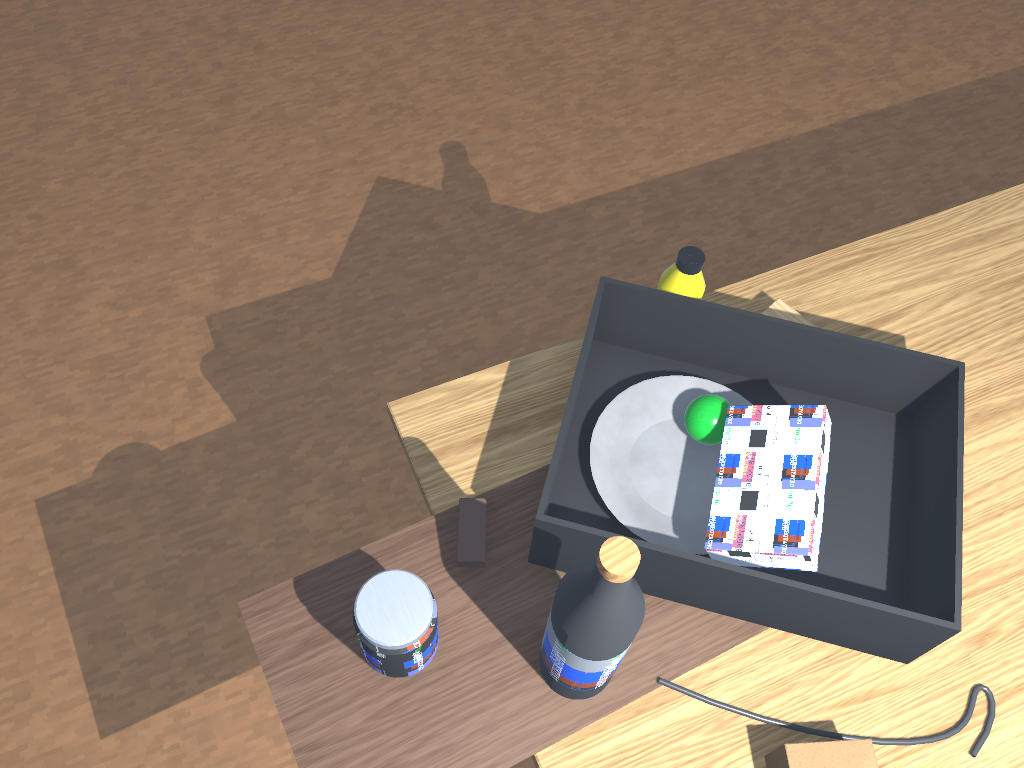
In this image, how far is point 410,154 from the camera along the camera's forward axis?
2367 millimetres

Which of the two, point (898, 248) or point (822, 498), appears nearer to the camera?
point (822, 498)

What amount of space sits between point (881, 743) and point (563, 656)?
1.132ft

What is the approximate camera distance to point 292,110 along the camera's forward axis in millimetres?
2427

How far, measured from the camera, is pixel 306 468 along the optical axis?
1.911 m

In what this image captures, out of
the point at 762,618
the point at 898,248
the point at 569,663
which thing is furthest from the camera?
the point at 898,248

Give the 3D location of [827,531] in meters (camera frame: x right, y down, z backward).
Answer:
(0.344, 0.161, -1.019)

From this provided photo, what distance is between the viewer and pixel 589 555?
0.928 metres

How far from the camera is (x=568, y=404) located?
95.1cm

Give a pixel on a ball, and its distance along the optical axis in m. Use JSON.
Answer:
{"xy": [706, 418], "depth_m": 1.020}

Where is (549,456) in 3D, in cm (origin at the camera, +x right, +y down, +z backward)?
(4.2, 8.2, -105.5)

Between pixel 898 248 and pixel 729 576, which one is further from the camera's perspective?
pixel 898 248

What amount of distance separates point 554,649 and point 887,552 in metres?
0.415

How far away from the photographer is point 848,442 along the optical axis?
107.7cm

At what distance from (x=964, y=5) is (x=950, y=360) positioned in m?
2.263

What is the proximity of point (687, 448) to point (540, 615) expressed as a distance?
0.841ft

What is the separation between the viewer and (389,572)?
861 mm

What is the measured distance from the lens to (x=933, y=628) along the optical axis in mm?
860

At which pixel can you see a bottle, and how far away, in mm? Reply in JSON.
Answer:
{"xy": [593, 621], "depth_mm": 741}
